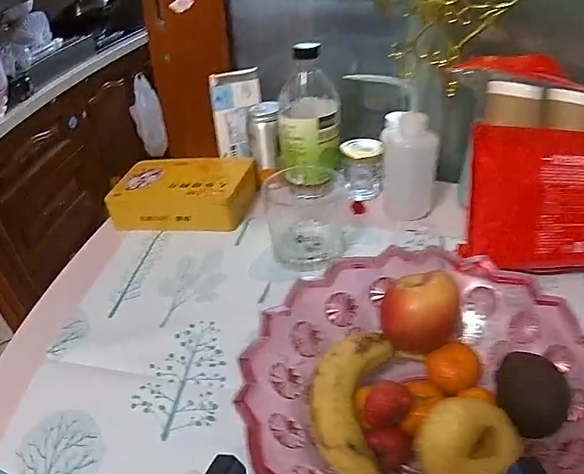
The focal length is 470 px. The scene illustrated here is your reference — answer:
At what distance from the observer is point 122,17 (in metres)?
1.771

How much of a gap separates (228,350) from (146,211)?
9.87 inches

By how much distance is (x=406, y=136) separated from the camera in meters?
0.510

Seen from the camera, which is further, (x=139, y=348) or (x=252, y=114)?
(x=252, y=114)

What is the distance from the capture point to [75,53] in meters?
1.454

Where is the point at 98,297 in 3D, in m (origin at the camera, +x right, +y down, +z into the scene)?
(-0.223, 0.059, 0.502)

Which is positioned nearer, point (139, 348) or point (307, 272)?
point (139, 348)

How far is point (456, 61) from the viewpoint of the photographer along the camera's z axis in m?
0.557

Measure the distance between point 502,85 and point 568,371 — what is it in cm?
27.8

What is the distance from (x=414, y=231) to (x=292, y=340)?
248mm

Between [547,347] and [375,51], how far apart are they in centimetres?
44.9

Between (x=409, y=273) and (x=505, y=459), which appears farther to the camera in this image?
(x=409, y=273)

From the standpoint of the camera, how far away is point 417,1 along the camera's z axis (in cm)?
53.1

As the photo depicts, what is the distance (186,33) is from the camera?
0.617 m

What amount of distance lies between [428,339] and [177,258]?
1.044 feet

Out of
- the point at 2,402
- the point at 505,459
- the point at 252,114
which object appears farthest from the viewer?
the point at 252,114

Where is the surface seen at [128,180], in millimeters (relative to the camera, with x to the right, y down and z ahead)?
(-224, -84, 613)

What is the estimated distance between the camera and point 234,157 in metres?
0.626

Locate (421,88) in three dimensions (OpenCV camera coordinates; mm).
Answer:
(168, -212, 607)

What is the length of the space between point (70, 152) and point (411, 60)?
125.9cm

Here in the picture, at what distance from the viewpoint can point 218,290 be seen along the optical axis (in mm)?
488

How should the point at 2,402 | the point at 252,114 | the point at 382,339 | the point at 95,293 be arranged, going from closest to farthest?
the point at 382,339, the point at 2,402, the point at 95,293, the point at 252,114

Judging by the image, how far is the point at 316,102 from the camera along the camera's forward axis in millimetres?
542
